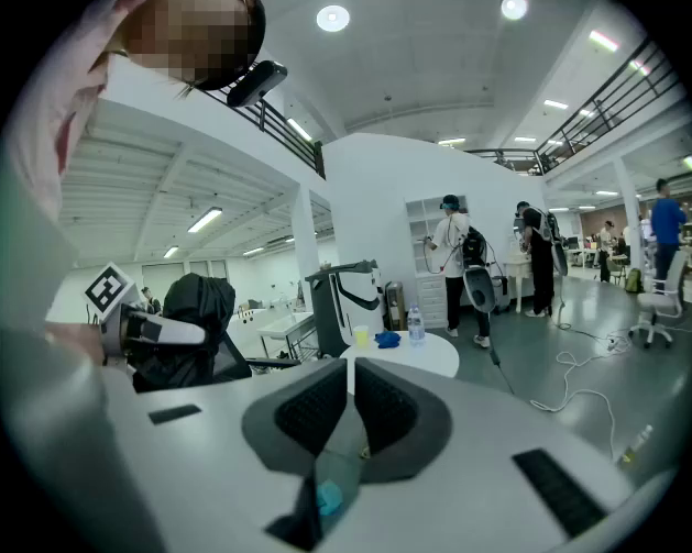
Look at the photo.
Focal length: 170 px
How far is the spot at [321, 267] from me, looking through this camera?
6.2 feet
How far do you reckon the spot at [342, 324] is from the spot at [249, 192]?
9.0 feet
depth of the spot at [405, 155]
8.2 feet
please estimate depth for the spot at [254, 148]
4.8 feet
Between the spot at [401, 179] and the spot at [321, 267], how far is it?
7.0 feet
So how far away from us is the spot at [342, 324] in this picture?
5.4 feet
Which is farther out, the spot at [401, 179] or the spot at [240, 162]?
The spot at [401, 179]
